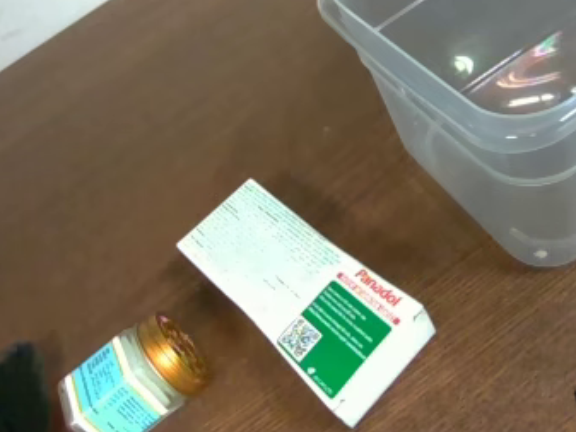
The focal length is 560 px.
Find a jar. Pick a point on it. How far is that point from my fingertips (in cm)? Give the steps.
Where the fingertips would meet: at (314, 369), depth ≈ 9.5 cm
Jar: at (141, 376), depth ≈ 22.3 cm
Ahead = object depth − fingertip depth = 22.3 − 9.5 = 12.8 cm
Right of the fingertips ≈ -7.2 cm
Down from the fingertips ≈ 4.8 cm
Total distance = √(ahead² + right² + down²) = √(12.8² + (-7.2)² + 4.8²) = 15.5 cm
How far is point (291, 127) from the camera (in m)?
0.343
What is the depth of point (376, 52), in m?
0.216
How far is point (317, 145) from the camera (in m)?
0.324
